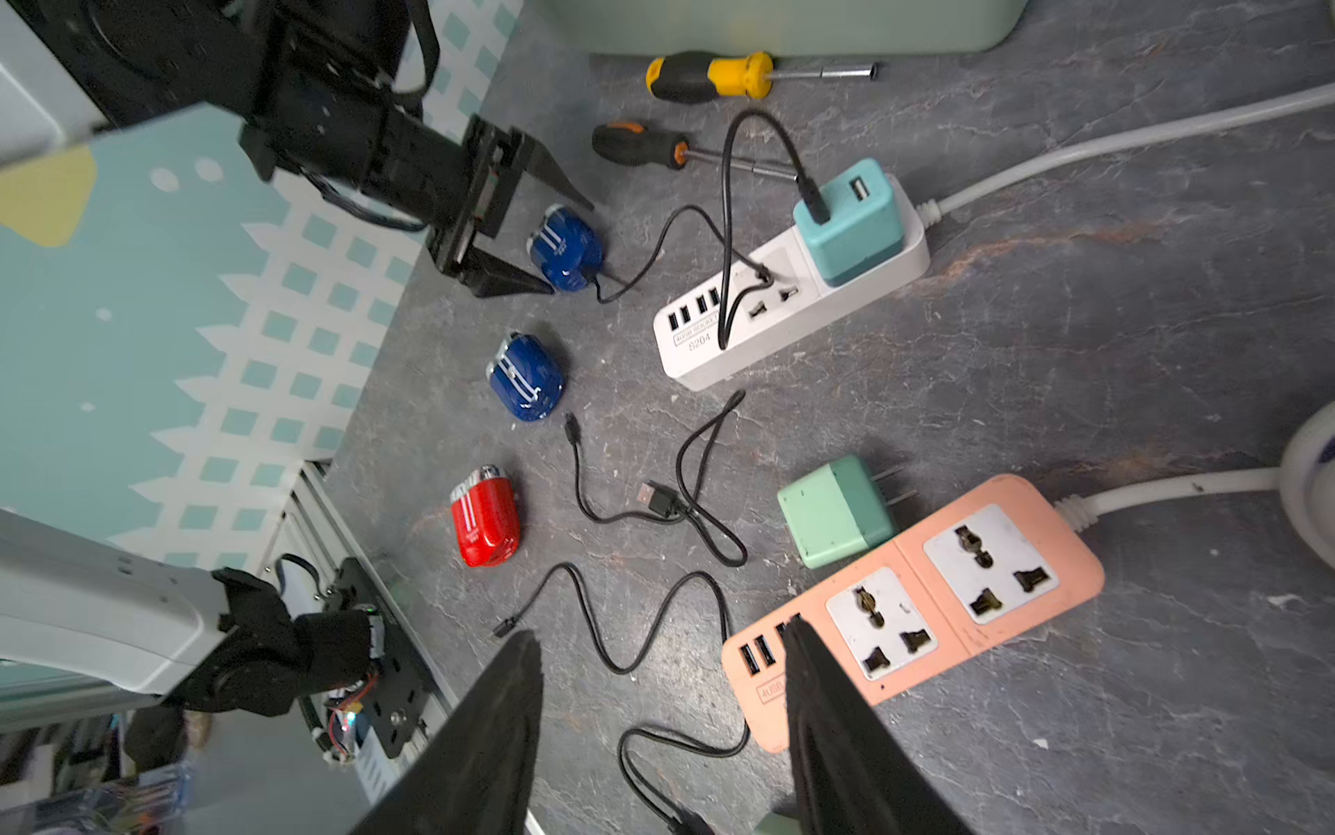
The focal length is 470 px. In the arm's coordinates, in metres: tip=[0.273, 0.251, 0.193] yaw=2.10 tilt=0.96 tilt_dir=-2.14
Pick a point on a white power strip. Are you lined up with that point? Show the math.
White power strip: pixel (799, 305)
Going straight down, the gripper lands at: (850, 623)
Error right in the image ≈ 0.001 m
Error up in the image ≈ 0.154 m
Image right, in the arm's axes = (cos(yaw), sin(yaw)) = (cos(2.10), sin(2.10)) = (-0.505, 0.863)
Image up, in the arm's axes = (-sin(yaw), cos(yaw)) = (-0.863, -0.505)
Move = error right × image right + error up × image up = 0.001 × (-0.505, 0.863) + 0.154 × (-0.863, -0.505) = (-0.133, -0.077) m
New position = tip + move = (0.273, 0.251) + (-0.133, -0.077) = (0.140, 0.174) m
Distance to move = √((-0.133)² + (-0.077)²) = 0.154 m
Lined up (within 0.02 m)? 0.154 ≥ 0.02, so no
